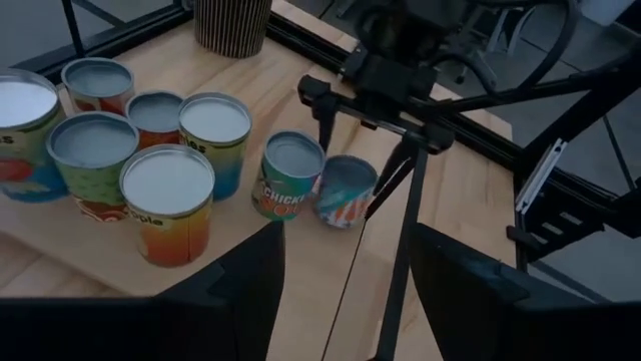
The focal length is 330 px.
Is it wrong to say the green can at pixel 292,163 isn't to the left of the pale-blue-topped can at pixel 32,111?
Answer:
No.
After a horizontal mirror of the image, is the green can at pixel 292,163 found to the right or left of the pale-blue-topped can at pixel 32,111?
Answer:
Left.
